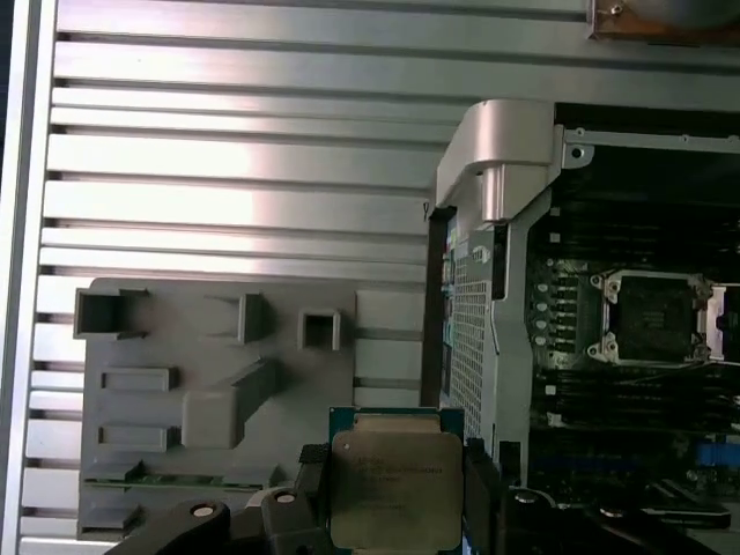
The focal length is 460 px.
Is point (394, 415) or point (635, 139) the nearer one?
point (394, 415)

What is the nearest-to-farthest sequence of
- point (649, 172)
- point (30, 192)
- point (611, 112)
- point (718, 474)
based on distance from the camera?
1. point (611, 112)
2. point (649, 172)
3. point (718, 474)
4. point (30, 192)

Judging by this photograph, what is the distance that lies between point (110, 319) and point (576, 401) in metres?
0.374

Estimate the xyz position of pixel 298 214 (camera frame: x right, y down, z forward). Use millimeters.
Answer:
(-57, -56, 383)

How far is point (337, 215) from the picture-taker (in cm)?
38.3

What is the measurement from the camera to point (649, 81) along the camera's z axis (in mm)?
389

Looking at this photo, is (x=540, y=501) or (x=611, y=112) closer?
(x=540, y=501)

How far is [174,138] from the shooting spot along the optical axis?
38.5cm

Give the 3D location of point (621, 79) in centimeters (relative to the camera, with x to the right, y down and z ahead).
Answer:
(21.7, -17.4, 38.9)

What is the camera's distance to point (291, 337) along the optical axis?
37.2 centimetres

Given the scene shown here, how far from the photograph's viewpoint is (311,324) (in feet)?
1.163

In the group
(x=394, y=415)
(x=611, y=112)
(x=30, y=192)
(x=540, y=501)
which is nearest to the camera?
(x=540, y=501)

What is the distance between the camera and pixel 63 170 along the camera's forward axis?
38.4cm

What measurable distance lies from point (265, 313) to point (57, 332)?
17.6 centimetres

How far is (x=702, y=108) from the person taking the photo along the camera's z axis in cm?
38.8

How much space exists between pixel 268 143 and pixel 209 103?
62mm

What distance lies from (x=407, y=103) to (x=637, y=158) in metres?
0.206

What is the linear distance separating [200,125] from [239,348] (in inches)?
7.50

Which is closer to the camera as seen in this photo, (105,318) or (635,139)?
(635,139)

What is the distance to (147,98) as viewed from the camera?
0.386m

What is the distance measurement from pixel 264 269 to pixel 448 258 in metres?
0.150

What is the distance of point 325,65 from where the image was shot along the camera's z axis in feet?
1.273

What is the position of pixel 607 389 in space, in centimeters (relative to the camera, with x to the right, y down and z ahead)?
(18.7, 8.3, 35.6)
